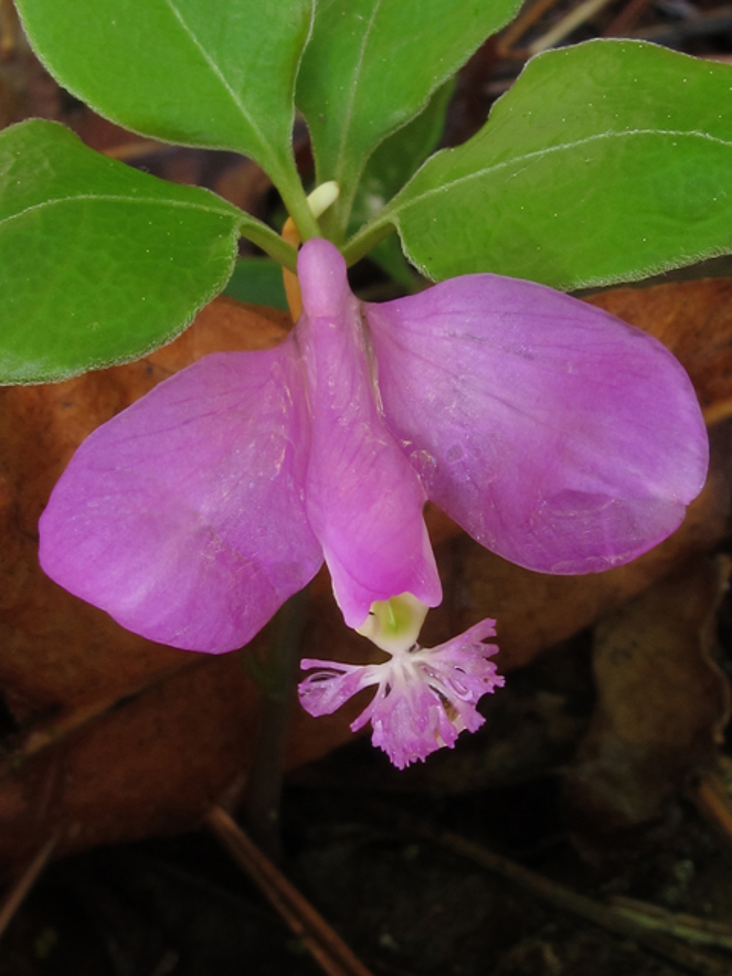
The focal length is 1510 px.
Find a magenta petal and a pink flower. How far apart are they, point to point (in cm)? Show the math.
Magenta petal: pixel (357, 453), depth ≈ 5.6 cm
Pink flower: pixel (369, 468), depth ≈ 5.6 cm
Gap in the image plane ≈ 0.1 cm
Depth gap = 5.6 − 5.6 = 0.0 cm
Straight-line distance = √(gap in the image plane² + depth gap²) = √(0.1² + 0.0²) = 0.1 cm
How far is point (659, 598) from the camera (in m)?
0.083
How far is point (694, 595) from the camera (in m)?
0.083
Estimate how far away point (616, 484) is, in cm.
5.5
